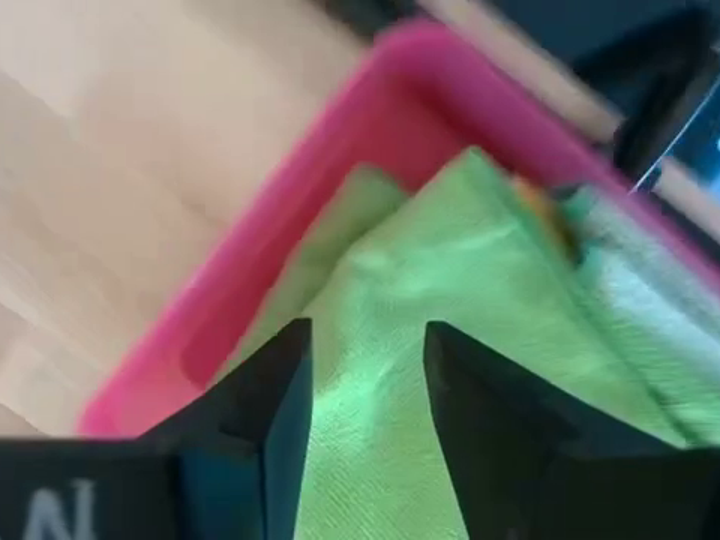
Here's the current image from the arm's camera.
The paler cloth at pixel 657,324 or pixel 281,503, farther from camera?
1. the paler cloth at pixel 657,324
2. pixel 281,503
1. the paler cloth at pixel 657,324
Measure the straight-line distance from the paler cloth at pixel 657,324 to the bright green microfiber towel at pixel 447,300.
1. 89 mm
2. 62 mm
2. 62 mm
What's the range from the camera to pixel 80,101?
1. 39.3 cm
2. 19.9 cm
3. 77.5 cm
2. 19.9 cm
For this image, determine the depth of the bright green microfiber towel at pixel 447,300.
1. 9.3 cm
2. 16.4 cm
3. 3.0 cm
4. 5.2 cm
2. 16.4 cm
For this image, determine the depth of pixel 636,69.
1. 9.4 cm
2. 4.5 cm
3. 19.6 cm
3. 19.6 cm
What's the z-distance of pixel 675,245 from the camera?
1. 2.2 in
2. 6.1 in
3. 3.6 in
2. 6.1 in
